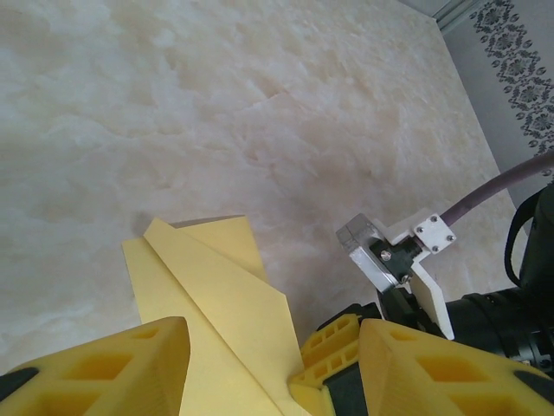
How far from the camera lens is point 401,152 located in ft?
1.446

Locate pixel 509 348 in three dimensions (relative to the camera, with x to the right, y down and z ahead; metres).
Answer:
(0.136, 0.079, 0.193)

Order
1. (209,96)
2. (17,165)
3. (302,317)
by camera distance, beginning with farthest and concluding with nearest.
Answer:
(209,96) > (302,317) > (17,165)

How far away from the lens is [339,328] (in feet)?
0.791

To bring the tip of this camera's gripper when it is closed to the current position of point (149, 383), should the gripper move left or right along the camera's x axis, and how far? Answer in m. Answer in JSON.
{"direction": "left", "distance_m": 0.025}

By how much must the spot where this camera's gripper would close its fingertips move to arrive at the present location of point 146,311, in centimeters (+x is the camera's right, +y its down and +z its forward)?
(-7.8, 2.8, 11.6)

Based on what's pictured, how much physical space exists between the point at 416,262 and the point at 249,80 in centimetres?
23.0

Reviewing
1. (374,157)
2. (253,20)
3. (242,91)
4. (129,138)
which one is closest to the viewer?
(129,138)

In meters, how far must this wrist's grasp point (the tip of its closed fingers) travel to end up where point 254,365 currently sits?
0.151

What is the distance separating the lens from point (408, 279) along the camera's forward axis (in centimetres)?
19.3

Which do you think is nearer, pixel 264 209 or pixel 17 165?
pixel 17 165

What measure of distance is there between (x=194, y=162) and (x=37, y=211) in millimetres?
109

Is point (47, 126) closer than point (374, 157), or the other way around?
point (47, 126)

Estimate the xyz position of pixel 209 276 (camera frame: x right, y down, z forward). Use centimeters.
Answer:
(-4.1, 4.4, 22.5)

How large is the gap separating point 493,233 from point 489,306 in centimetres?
37.0

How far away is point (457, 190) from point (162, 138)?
0.428 metres

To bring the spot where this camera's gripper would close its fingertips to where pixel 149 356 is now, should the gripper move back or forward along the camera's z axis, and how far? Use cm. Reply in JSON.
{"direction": "back", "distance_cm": 2.5}

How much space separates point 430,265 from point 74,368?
1.311ft

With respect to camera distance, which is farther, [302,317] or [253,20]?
[253,20]

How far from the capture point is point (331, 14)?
459mm

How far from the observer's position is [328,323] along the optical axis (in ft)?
0.842

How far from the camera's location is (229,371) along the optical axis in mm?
226

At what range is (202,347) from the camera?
0.221 metres

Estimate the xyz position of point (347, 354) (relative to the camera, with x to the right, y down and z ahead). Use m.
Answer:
(0.048, 0.090, 0.212)

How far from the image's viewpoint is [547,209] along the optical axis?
167 millimetres

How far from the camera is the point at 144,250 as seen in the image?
221 millimetres

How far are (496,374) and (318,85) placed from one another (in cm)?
36.8
